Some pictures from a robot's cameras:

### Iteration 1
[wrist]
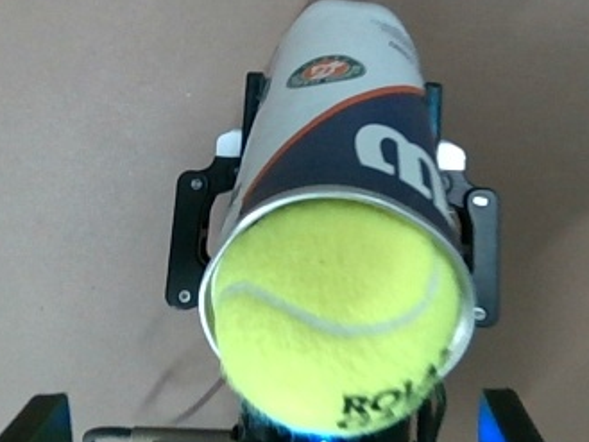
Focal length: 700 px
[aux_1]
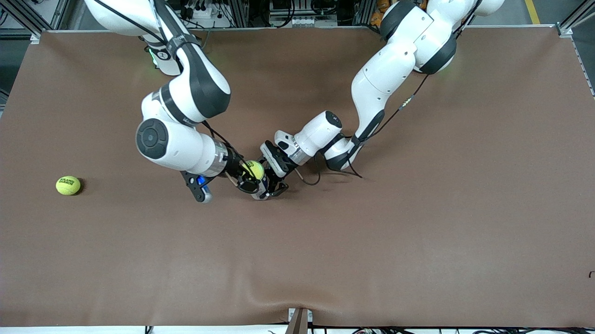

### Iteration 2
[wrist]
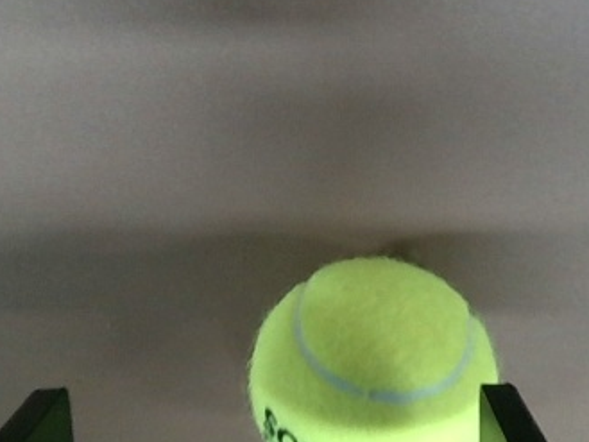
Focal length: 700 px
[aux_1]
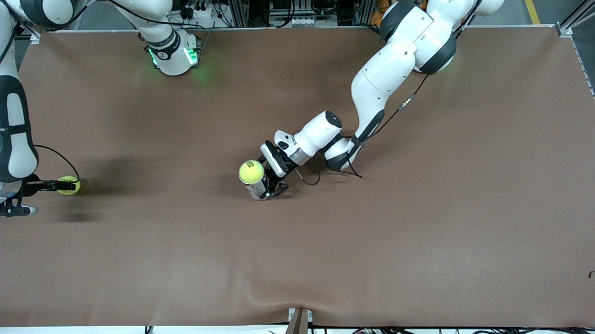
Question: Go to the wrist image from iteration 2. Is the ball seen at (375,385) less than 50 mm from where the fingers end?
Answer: Yes

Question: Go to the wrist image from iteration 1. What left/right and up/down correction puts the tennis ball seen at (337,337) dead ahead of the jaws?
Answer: Right 14 mm, then up 14 mm

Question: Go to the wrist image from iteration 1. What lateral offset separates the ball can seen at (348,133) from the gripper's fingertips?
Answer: Right 19 mm

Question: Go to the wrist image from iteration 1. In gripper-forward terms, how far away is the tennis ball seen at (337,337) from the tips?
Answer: 6 mm

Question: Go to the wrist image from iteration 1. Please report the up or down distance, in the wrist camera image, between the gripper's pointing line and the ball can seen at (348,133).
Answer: Up 60 mm

